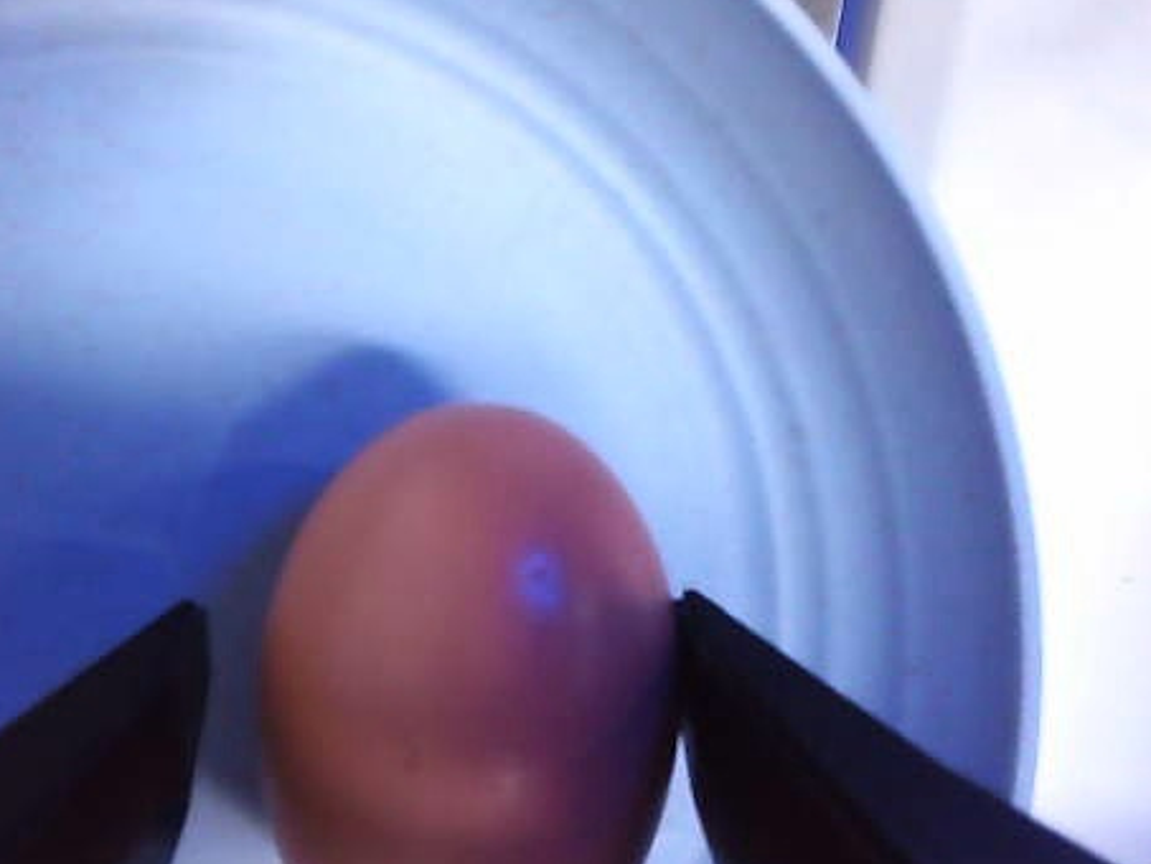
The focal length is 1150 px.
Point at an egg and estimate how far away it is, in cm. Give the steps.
Pixel: (471, 677)
Edges: (262, 682), (674, 682)
Size in the image = 674 - 262 = 412 px
Physical size ~ 4.0 cm
Distance = focal length * physical size / size in the image = 1150 * 4.0 / 412 = 11.2 cm
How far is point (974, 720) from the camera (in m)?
0.159
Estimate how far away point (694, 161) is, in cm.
15.8
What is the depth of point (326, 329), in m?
0.151
